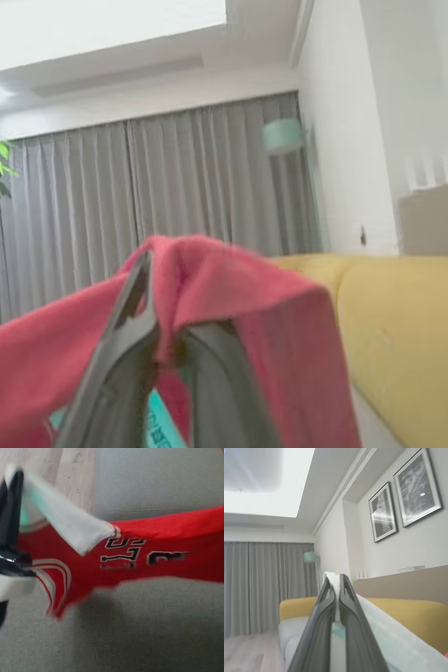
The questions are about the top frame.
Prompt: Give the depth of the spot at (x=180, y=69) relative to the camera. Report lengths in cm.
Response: 382.0 cm.

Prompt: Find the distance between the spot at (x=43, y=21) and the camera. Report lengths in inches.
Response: 111.1 in.

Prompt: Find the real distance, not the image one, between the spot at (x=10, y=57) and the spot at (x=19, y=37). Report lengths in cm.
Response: 31.8 cm.

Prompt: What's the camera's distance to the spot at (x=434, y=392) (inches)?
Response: 31.0 in.

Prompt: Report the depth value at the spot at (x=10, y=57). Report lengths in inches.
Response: 125.4 in.

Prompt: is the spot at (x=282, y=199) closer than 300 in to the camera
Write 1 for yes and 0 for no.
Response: 1

